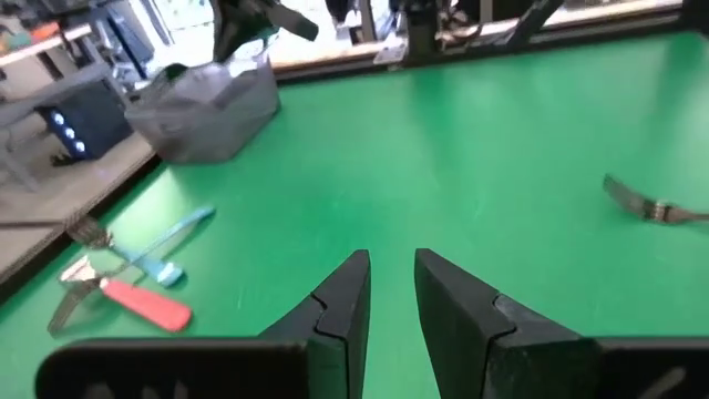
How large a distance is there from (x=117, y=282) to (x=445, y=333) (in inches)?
13.14

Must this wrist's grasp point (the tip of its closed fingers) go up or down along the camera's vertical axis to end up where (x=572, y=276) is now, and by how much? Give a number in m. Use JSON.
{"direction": "down", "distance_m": 0.029}

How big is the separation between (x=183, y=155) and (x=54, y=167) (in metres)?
3.58

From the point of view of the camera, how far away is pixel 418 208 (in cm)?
32.3

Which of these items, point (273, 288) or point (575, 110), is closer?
point (273, 288)

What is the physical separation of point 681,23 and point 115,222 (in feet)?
2.52

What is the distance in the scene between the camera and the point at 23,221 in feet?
8.07

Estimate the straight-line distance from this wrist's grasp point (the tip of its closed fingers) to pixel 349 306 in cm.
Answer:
4.2

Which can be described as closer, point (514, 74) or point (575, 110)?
point (575, 110)

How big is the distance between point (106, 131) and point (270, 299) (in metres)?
3.66

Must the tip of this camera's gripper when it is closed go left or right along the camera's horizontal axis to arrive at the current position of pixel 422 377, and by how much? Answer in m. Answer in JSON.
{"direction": "right", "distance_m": 0.027}

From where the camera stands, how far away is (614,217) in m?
0.27

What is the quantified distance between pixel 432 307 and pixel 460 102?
0.43m

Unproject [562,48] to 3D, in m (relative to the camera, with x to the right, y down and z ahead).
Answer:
(0.301, -0.228, 0.524)

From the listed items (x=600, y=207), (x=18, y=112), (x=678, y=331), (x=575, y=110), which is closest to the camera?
(x=678, y=331)

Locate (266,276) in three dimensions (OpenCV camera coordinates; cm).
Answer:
(-7.6, 6.1, 29.9)

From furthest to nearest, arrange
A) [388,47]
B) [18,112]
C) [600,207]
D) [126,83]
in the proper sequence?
[126,83]
[18,112]
[388,47]
[600,207]

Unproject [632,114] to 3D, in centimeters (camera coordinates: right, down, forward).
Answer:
(27.9, -9.0, 36.2)

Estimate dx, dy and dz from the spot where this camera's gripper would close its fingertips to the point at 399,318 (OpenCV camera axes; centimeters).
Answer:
(1.8, 5.8, 13.1)

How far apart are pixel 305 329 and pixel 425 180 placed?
1.003 feet

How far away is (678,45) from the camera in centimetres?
45.2

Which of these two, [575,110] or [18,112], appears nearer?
[575,110]

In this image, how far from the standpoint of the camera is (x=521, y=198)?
0.30 meters

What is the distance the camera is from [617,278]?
0.23m

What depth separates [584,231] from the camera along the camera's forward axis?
0.26 m

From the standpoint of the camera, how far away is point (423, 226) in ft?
1.00

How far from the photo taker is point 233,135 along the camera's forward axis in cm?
48.2
